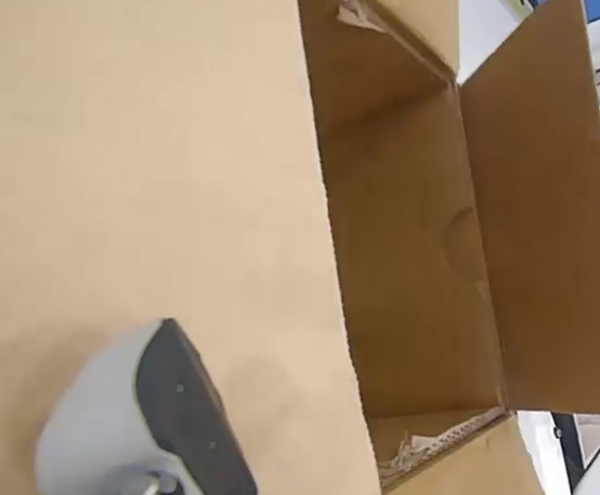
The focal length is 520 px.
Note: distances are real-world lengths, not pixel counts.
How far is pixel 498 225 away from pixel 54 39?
25.6 cm

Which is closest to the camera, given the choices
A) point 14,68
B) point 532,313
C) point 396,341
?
point 14,68

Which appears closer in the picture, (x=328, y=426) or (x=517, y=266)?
(x=328, y=426)

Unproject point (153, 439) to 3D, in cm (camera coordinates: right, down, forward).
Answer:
(-2.3, 2.9, 8.4)

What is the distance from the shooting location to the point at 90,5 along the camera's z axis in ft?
0.50

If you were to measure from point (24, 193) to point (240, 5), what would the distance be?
100 millimetres

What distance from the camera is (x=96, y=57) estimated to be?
14.9cm

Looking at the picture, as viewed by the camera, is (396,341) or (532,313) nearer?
(532,313)

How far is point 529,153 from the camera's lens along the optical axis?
301 millimetres

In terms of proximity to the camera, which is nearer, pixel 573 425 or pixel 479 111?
pixel 479 111

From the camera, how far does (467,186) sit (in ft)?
1.10

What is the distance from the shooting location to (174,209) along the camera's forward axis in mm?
147

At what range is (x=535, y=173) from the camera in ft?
0.97

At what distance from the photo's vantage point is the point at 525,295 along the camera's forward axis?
303 mm

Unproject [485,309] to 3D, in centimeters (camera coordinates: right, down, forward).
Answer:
(11.8, 3.8, 32.1)

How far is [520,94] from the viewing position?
30.7 cm

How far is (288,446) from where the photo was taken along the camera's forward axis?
14.7 centimetres

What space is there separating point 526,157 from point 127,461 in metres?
0.29

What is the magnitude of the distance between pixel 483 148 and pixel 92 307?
27.2cm

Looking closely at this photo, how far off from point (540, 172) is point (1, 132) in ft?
0.86

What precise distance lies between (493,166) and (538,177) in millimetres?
36

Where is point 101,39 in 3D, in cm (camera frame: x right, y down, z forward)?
(-4.8, -5.0, 15.1)

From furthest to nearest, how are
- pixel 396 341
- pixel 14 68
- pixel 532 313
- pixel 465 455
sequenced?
1. pixel 396 341
2. pixel 532 313
3. pixel 465 455
4. pixel 14 68
